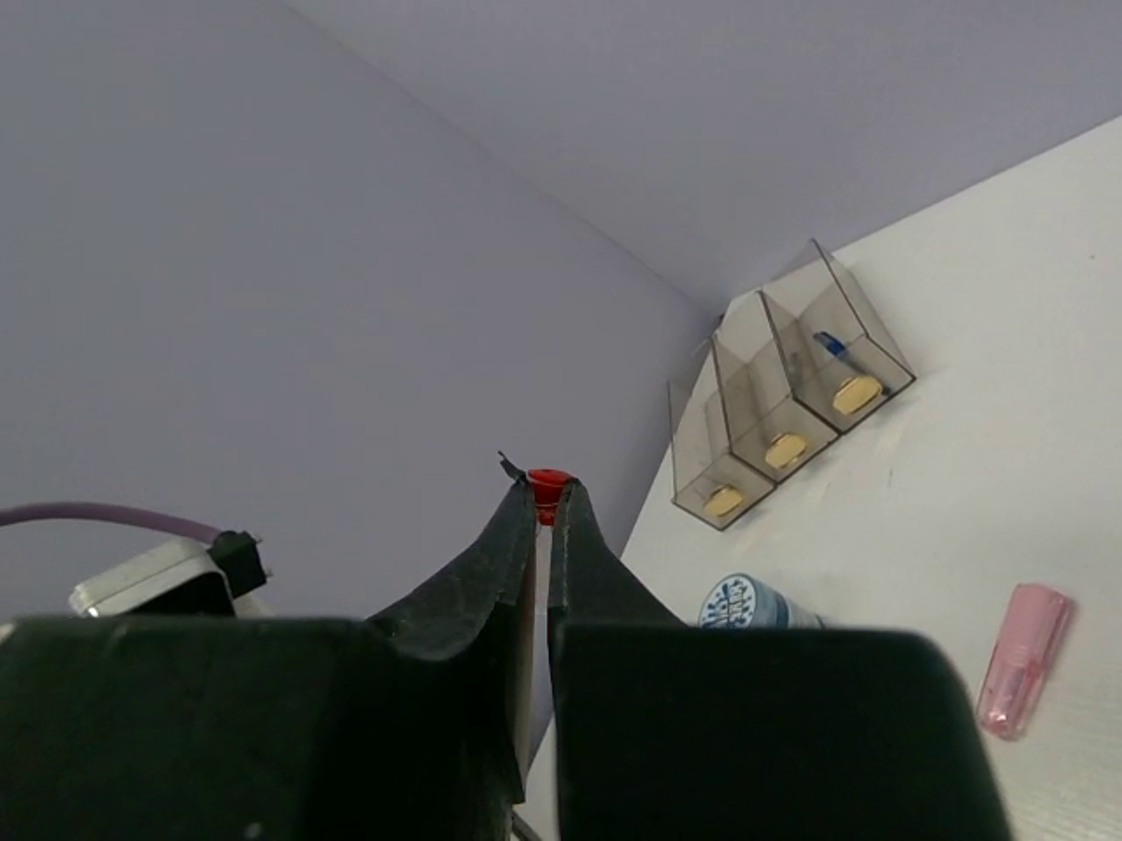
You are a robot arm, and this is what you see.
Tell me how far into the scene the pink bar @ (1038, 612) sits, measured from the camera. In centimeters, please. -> 37.1
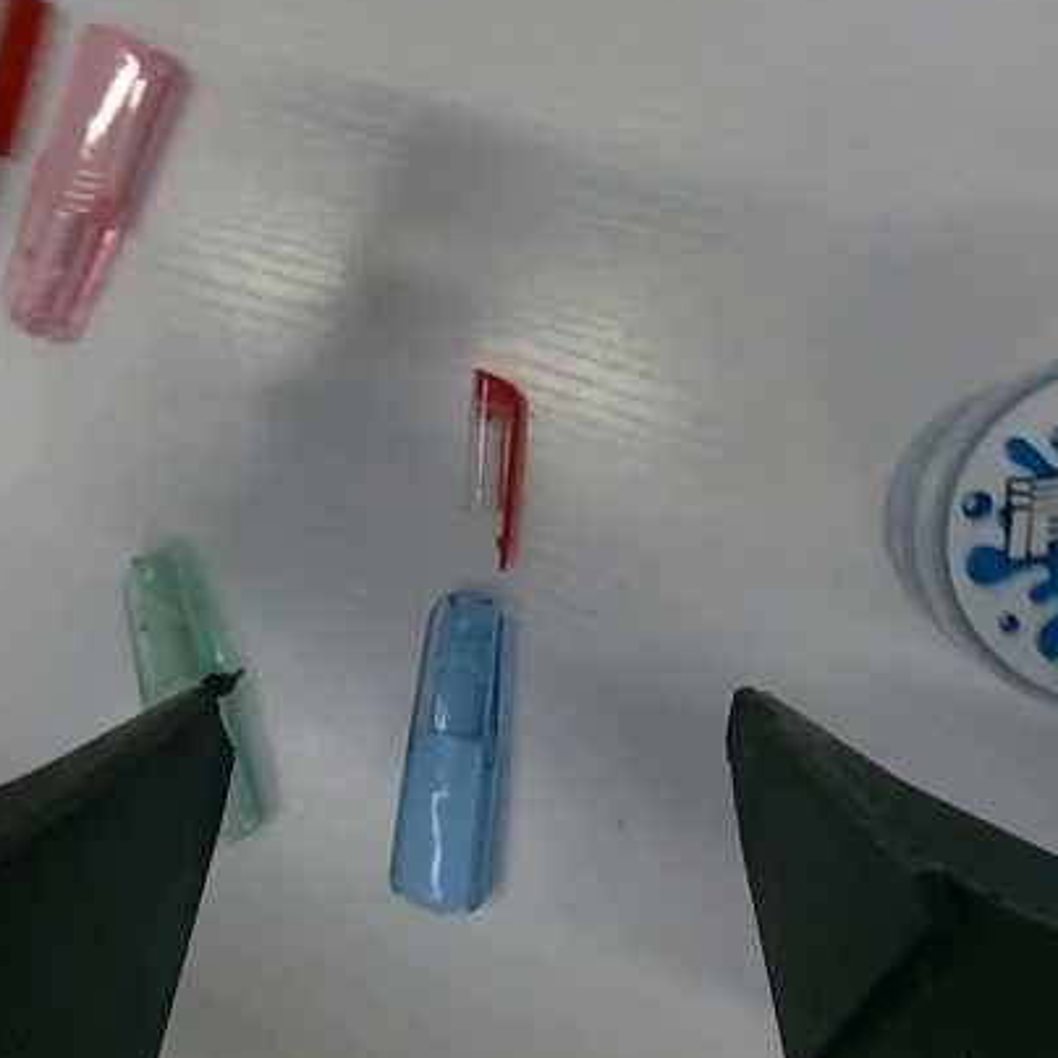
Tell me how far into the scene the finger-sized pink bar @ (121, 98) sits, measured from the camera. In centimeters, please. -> 27.3
